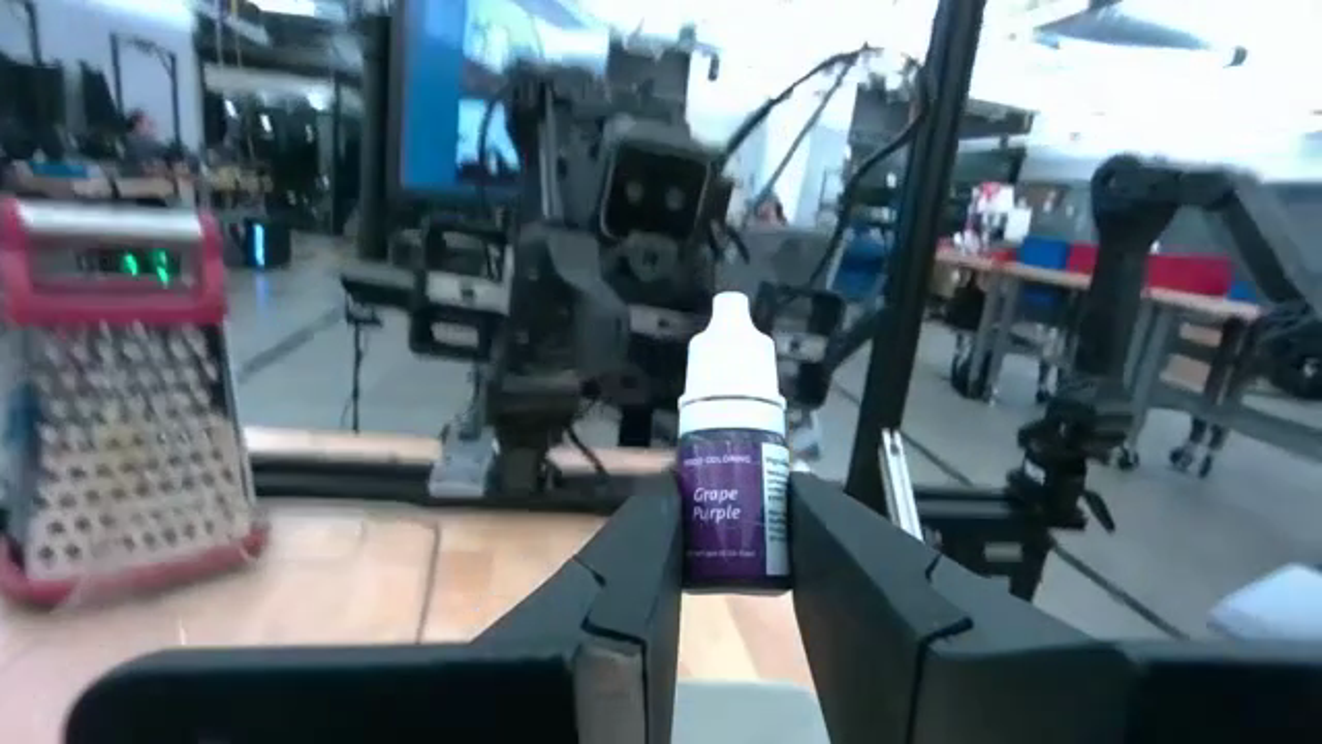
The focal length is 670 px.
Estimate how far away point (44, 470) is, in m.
0.413
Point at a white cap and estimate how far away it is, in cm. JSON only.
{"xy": [732, 350], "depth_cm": 10.9}
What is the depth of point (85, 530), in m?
0.428
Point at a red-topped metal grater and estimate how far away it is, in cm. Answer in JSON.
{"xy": [127, 474], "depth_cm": 43.5}
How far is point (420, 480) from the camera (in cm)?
65.1
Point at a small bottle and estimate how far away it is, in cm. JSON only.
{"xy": [732, 455], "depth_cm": 9.8}
